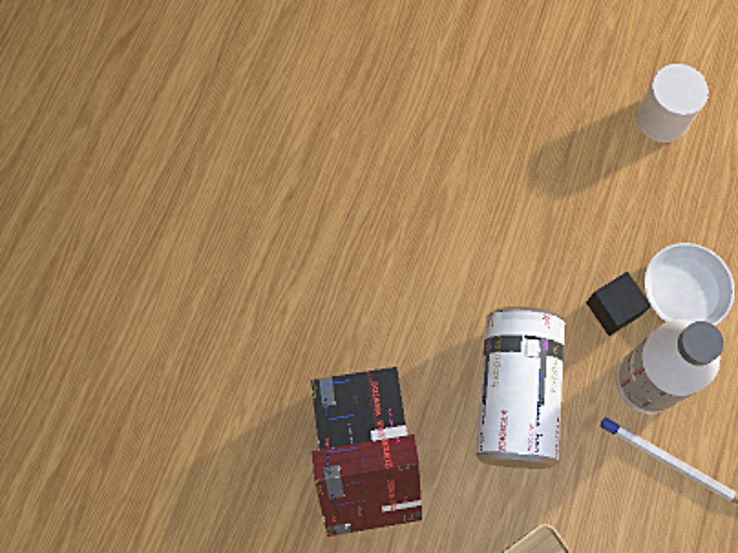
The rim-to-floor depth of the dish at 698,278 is 1.3 centimeters.
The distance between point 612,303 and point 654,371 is 10.4 centimeters.
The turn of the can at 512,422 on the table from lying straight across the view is 84 deg.
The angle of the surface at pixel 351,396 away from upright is 90 deg.
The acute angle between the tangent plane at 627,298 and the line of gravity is 90 deg.
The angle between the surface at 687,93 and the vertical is 90 deg.
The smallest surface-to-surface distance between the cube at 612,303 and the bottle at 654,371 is 2.2 centimeters.
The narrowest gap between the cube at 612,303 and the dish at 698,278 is 0.6 centimeters.
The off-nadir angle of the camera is 16 deg.
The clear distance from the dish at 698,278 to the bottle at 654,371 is 2.2 centimeters.
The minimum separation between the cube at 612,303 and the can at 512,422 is 3.7 centimeters.
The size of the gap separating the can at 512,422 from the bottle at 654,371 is 5.2 centimeters.
